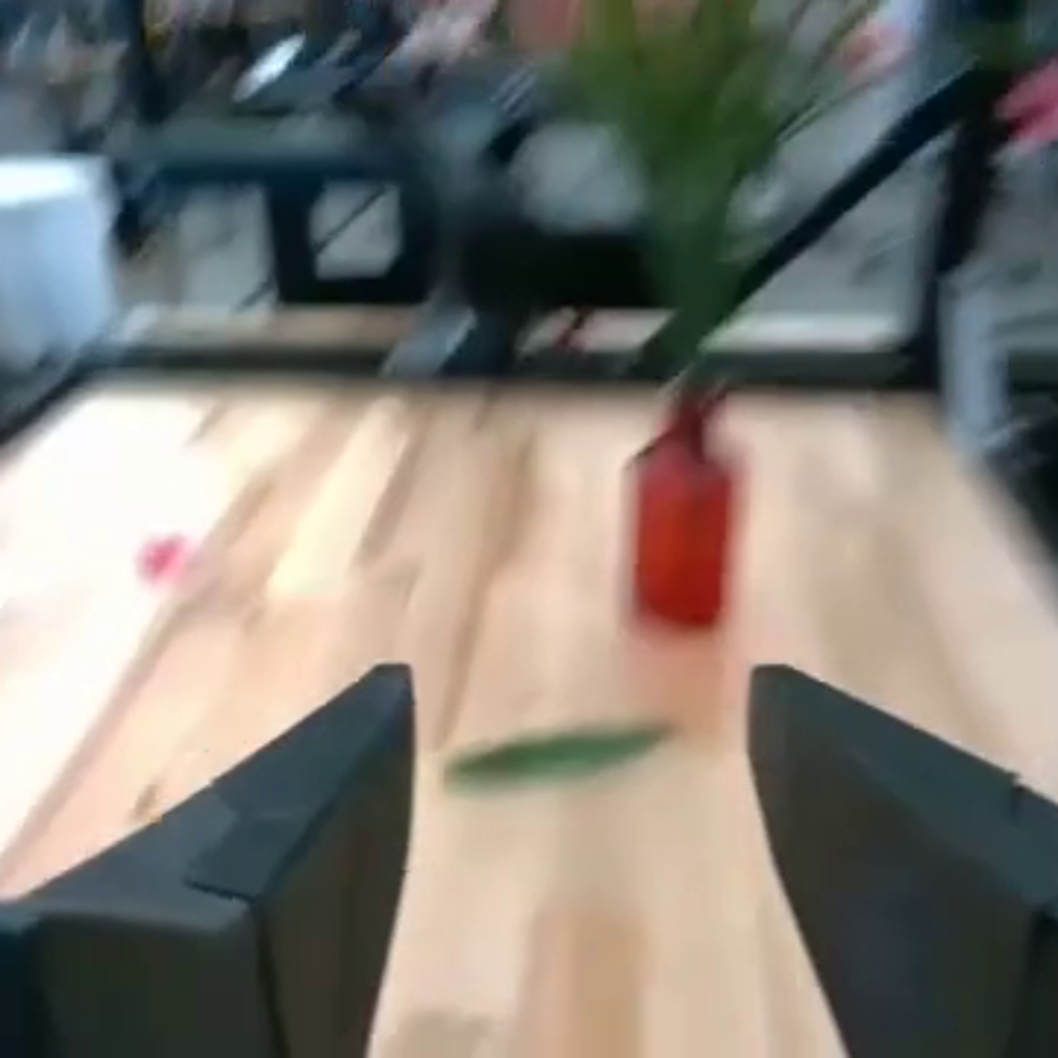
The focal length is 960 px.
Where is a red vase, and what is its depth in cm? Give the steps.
Location: (683, 471)
Opposite edges: (684, 392), (684, 624)
Size in pixels = 624 - 392 = 232 px
Physical size ≈ 12.3 cm
Depth = focal length × physical size / size in pixels = 960 × 12.3 / 232 = 50.9 cm
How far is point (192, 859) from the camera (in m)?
0.062
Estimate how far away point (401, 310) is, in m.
1.174
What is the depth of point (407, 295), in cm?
118.8
